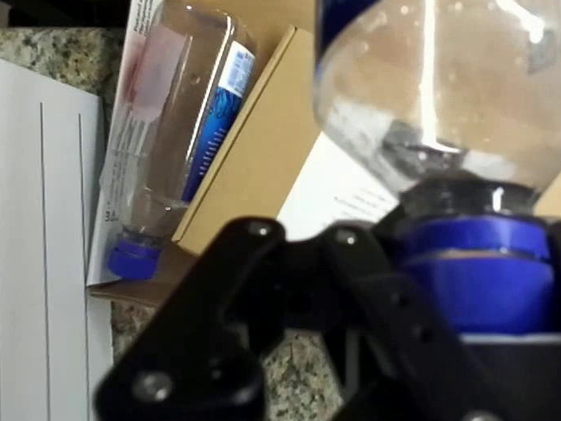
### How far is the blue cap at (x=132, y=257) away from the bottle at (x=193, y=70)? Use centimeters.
about 12.5 centimeters

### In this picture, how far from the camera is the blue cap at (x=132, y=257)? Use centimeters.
about 37.8 centimeters

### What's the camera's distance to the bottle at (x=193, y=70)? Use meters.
about 0.372 meters

